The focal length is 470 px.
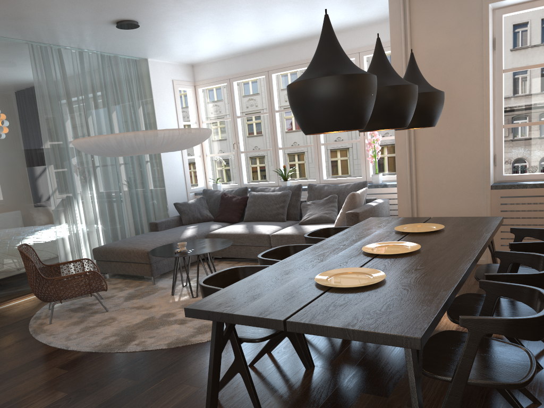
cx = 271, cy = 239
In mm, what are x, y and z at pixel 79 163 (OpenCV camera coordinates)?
(-2348, -920, 5728)

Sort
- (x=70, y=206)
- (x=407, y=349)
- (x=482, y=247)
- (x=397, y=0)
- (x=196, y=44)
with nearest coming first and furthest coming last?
(x=407, y=349) → (x=482, y=247) → (x=397, y=0) → (x=70, y=206) → (x=196, y=44)

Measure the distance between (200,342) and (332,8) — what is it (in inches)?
149

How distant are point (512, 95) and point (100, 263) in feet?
174

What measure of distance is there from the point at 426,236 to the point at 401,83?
1113mm

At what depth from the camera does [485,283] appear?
218 centimetres

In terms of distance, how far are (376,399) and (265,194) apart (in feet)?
13.5

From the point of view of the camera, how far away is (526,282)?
2.23m

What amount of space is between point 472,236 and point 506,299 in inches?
21.3

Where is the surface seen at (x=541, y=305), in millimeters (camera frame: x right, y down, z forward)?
(1123, 274, 1957)

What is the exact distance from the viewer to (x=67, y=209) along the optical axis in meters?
5.60

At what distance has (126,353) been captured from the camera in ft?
11.3

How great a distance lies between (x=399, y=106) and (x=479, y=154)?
248 centimetres

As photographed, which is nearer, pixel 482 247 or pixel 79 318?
pixel 482 247

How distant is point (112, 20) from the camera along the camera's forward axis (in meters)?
4.75

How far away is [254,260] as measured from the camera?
5.99m

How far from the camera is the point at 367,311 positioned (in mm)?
1915

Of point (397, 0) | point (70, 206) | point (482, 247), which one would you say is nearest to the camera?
point (482, 247)

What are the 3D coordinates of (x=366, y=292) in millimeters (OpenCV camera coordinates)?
(434, 243, 2152)

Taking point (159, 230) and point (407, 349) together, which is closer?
point (407, 349)

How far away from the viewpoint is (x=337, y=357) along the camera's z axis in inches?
120

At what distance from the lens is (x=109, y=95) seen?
609 centimetres

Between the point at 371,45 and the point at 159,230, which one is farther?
the point at 159,230
